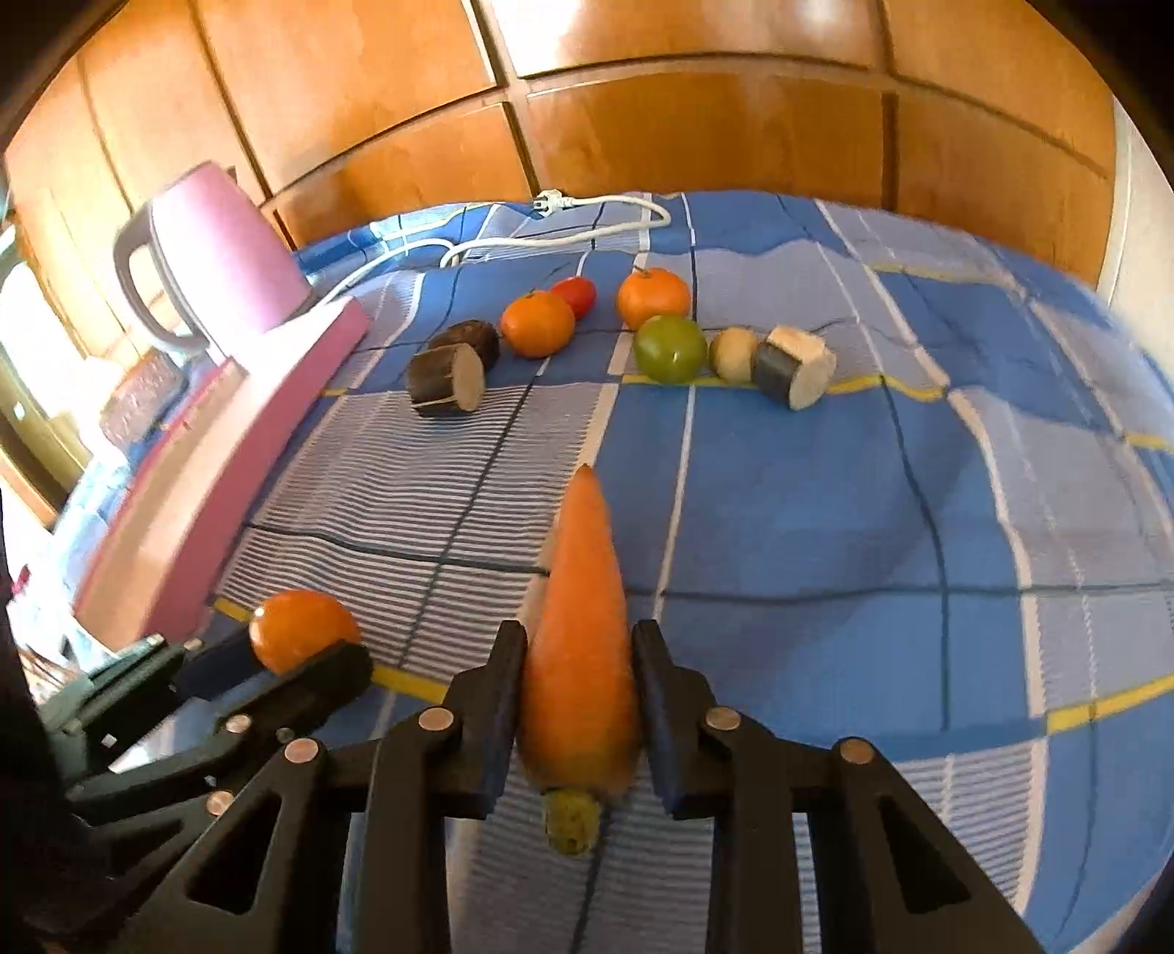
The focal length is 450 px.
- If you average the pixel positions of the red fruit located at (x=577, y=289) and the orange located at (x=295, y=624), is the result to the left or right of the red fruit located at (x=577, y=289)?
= left
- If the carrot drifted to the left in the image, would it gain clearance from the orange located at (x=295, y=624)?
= no
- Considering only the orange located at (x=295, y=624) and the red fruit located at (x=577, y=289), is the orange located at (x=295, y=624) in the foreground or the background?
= the foreground
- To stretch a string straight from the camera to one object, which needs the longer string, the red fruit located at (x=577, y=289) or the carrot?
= the red fruit
